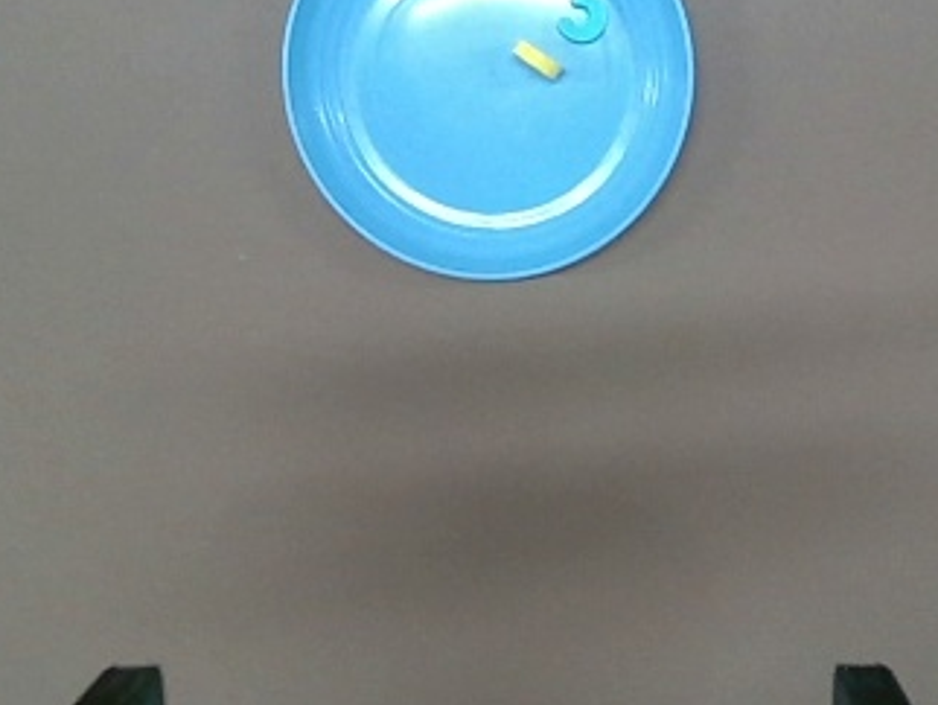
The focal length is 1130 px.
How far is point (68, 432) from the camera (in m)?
0.599
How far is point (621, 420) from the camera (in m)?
0.595
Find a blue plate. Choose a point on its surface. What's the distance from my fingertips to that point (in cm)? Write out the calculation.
Where the fingertips would meet: at (503, 690), depth ~ 16.4 cm
Blue plate: at (490, 48), depth ~ 55.7 cm
Forward = object depth - fingertip depth = 55.7 - 16.4 = 39.3 cm
Right of the fingertips ~ -3.1 cm
Down from the fingertips ~ -16.8 cm
Distance = sqrt(forward**2 + right**2 + down**2) = sqrt(39.3**2 + (-3.1)**2 + (-16.8)**2) = 42.9 cm
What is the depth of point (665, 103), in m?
0.552
